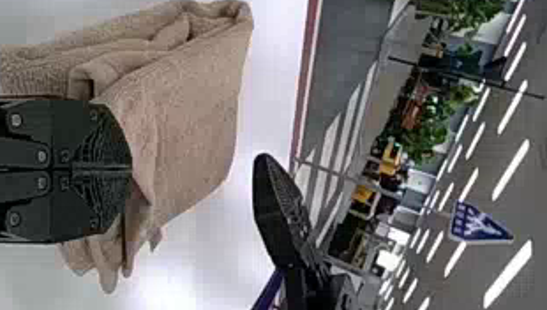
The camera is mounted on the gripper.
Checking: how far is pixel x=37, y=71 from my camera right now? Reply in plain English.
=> It's 0.20 metres away.
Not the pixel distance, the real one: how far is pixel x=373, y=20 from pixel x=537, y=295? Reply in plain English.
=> Looks like 3.61 metres.
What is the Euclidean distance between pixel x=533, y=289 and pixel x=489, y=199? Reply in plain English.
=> Roughly 2.61 metres.
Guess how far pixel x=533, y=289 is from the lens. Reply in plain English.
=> Pixel x=533, y=289 sits about 4.14 metres away.
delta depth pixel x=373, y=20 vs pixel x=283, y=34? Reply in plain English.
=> About 4.36 metres further away.
